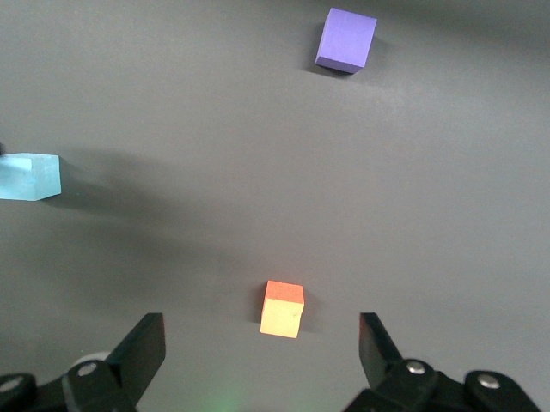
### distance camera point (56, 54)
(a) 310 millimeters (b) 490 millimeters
(b) 490 millimeters

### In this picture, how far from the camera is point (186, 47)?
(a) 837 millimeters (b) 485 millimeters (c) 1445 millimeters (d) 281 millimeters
(b) 485 millimeters

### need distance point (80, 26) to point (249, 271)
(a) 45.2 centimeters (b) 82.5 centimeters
(a) 45.2 centimeters

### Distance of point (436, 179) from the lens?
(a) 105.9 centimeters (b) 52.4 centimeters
(b) 52.4 centimeters

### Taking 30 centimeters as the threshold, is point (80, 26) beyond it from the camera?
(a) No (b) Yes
(b) Yes

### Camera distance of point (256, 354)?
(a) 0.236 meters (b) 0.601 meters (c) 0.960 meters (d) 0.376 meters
(b) 0.601 meters

